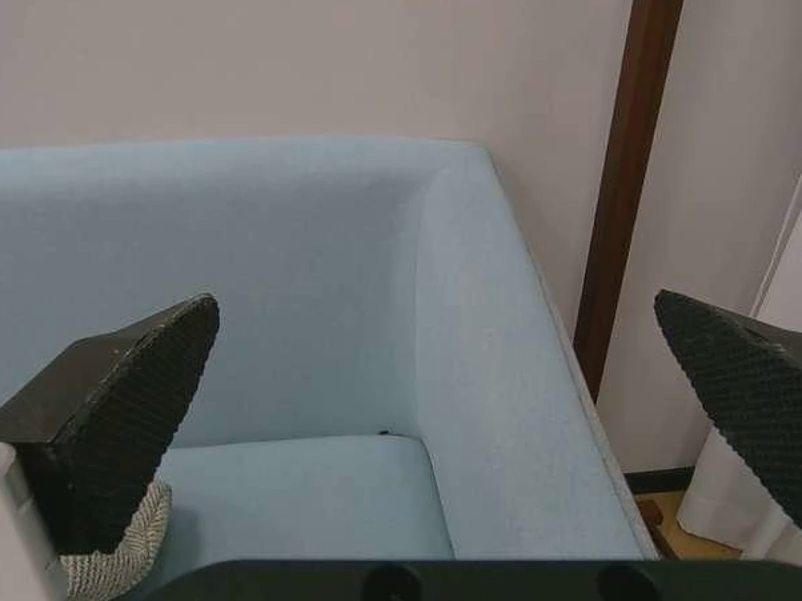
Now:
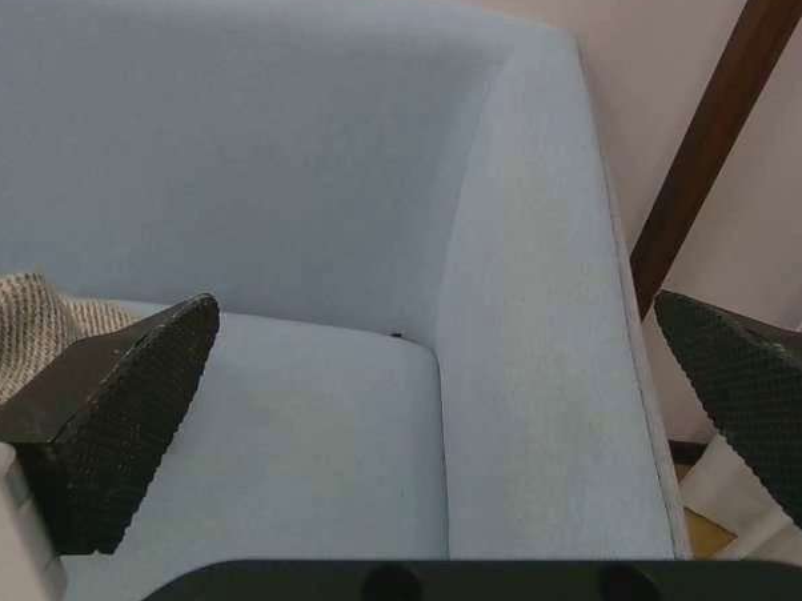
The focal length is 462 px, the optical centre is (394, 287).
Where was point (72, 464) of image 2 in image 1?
on the gripper
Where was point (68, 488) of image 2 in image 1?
on the gripper
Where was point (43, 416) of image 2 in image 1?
on the gripper
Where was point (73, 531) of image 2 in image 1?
on the gripper
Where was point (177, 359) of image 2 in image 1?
on the gripper
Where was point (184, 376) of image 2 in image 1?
on the gripper
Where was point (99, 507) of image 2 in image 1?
on the gripper
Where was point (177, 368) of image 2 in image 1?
on the gripper
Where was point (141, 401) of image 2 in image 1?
on the gripper
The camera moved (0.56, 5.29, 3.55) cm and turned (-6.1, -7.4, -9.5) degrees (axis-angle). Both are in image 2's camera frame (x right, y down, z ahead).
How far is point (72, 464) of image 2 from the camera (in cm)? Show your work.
Same point in image 1: it moves with the camera, so can't triangulate
Depth by eye ≈ 6.4 cm
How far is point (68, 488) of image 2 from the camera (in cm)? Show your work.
Same point in image 1: it moves with the camera, so can't triangulate
Depth by eye ≈ 6.4 cm
